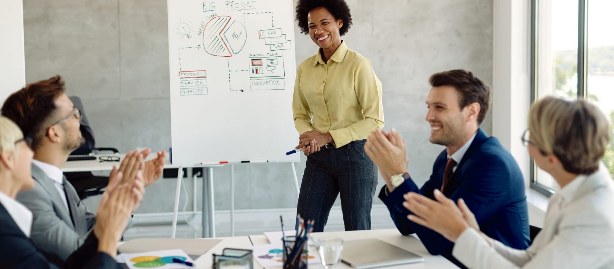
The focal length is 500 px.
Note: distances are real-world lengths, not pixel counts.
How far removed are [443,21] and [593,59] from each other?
1747 millimetres

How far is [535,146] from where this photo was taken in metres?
1.34

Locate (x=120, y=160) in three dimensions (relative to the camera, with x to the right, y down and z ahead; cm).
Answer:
(-154, 21, 416)

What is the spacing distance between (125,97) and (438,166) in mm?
3703

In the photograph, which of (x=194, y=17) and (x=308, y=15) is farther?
(x=194, y=17)

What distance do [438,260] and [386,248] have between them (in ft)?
0.58

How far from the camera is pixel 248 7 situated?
3736mm

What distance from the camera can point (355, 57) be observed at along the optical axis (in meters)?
2.91

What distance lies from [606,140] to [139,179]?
50.0 inches

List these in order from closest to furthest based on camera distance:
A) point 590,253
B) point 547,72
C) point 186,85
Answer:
point 590,253 < point 186,85 < point 547,72

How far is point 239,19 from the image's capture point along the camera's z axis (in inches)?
147

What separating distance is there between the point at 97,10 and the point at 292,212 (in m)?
2.76

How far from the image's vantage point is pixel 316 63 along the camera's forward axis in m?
3.00

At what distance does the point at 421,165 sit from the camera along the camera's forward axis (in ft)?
17.2

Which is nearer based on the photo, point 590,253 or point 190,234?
point 590,253

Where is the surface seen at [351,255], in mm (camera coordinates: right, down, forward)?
(141, 384, 1606)

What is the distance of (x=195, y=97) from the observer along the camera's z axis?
370 centimetres

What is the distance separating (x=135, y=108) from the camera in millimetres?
4957

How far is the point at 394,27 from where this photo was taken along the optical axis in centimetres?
512

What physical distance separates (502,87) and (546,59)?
56 cm

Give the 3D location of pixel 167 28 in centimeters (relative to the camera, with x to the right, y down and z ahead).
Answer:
(-138, -104, 499)

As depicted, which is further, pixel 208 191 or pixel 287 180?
pixel 287 180

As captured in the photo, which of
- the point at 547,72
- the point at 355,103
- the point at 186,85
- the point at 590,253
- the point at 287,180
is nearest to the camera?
the point at 590,253
